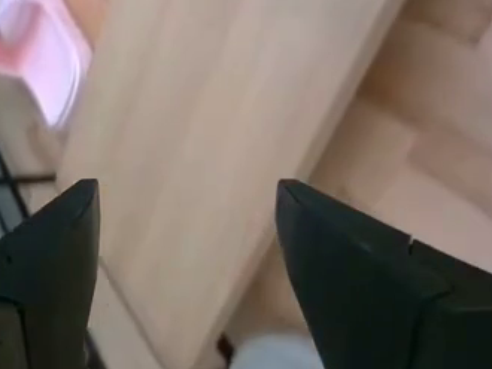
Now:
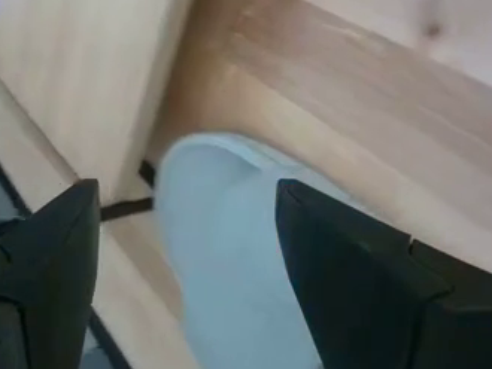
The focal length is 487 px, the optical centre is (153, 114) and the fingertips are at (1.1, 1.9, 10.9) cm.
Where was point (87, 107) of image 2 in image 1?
[165, 271]
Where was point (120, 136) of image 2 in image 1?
[207, 306]
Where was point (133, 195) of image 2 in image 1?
[206, 368]
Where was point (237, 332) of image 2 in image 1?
out of view
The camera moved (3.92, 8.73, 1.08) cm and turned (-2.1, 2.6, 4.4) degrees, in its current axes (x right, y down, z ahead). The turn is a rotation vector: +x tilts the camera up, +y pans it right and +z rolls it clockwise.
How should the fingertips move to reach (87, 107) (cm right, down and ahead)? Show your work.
In image 1: (165, 271)
Lens distortion: small
With the camera's turn undone = (165, 271) rotated by (2.1, -2.6, -4.4) degrees = (154, 251)
Disparity in y = 251 - 107 = 144 px
Pixels from centre = 251 - 114 = 137 px
Depth = (focal length × move down - pixels from centre × move ahead) / disparity = (487 × 8.73 - 137 × 1.08) / 144 = (4251.51 - 147.96) / 144 = 4103.55 / 144 = 28.5 cm
Right of the camera = (x - centre x) × depth / focal length = (87 - 153) × 28.5 / 487 = -3.9 cm
Down from the camera = (y - centre y) × depth / focal length = (107 - 114) × 28.5 / 487 = -0.4 cm
From the fingertips = (right, down, depth) - fingertips = (-3.9, -0.4, 28.5) - (1.1, 1.9, 10.9) = (-5.0, -2.3, 17.6) cm
Between the fingers? no
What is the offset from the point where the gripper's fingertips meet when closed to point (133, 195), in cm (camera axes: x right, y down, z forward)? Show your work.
In image 1: (206, 368)
Lens distortion: small
With the camera's turn undone = (206, 368) rotated by (2.1, -2.6, -4.4) degrees = (201, 341)
Disparity in y = 341 - 195 = 146 px
Pixels from centre = 341 - 114 = 227 px
Depth = (focal length × move down - pixels from centre × move ahead) / disparity = (487 × 8.73 - 227 × 1.08) / 146 = (4251.51 - 245.16) / 146 = 4006.35 / 146 = 27.4 cm
Right of the camera = (x - centre x) × depth / focal length = (133 - 153) × 27.4 / 487 = -1.1 cm
Down from the camera = (y - centre y) × depth / focal length = (195 - 114) × 27.4 / 487 = 4.6 cm
From the fingertips = (right, down, depth) - fingertips = (-1.1, 4.6, 27.4) - (1.1, 1.9, 10.9) = (-2.2, 2.7, 16.5) cm
Between the fingers? no
